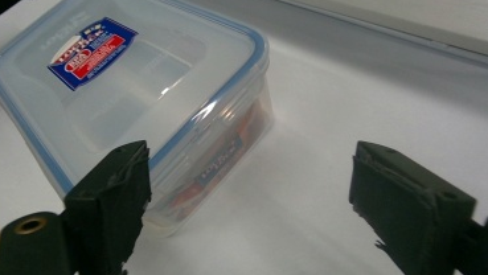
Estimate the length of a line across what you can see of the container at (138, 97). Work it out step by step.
Physical size ≈ 12.4 cm
Opposite edges: (50, 181), (206, 9)
Size in the image = sqrt((206 - 50)^2 + (181 - 9)^2) = 232 px
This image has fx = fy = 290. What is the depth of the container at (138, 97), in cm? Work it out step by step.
Distance from the camera = focal length * physical size / size in the image = 290 * 12.4 / 232 = 15.5 cm
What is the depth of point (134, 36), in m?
0.173
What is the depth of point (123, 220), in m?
0.074
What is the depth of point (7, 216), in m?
0.228
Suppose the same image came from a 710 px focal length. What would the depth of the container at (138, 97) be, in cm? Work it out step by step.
Distance from the camera = focal length * physical size / size in the image = 710 * 12.4 / 232 = 37.9 cm
